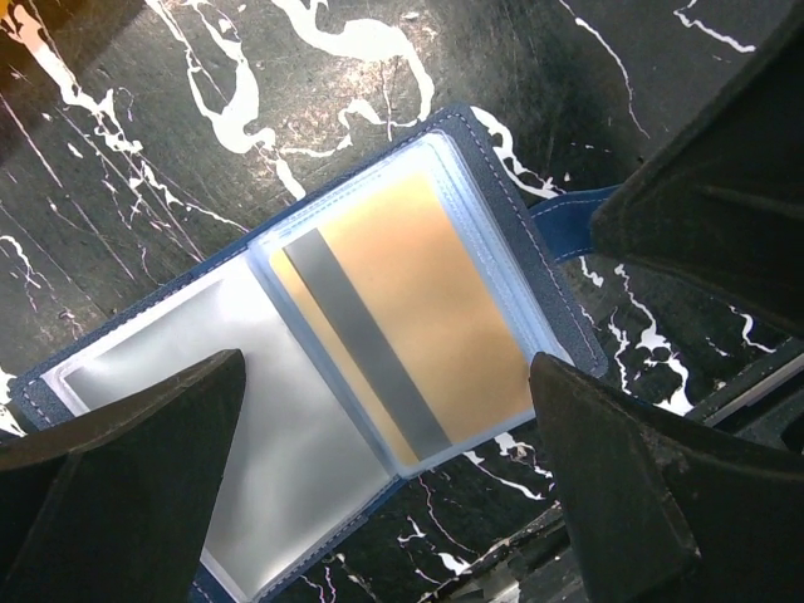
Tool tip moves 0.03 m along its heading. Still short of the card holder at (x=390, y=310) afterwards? no
